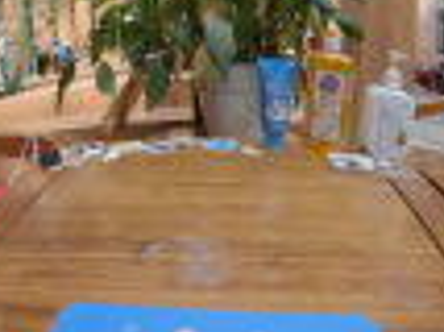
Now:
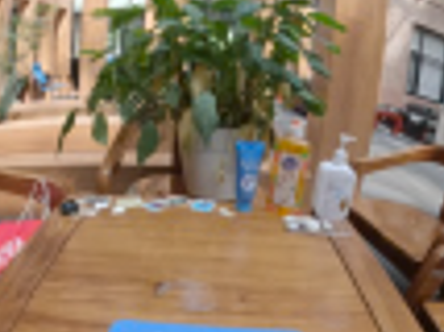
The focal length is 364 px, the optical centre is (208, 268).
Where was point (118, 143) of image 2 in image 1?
[126, 92]
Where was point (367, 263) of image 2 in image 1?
[441, 211]
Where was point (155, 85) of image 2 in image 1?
[160, 19]
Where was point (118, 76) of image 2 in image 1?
[122, 21]
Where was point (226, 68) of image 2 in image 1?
[243, 2]
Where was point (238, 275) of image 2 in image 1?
[267, 229]
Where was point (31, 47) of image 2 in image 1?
[47, 23]
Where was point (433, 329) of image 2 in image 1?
out of view
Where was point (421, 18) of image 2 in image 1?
out of view
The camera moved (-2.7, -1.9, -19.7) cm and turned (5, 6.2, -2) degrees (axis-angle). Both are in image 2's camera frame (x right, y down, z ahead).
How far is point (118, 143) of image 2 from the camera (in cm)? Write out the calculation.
In image 1: (126, 92)
Lens distortion: too large to triangulate
Depth by eye ≈ 125.9 cm
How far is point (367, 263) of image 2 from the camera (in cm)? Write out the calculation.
In image 1: (441, 211)
Lens distortion: too large to triangulate
Depth by eye ≈ 65.9 cm
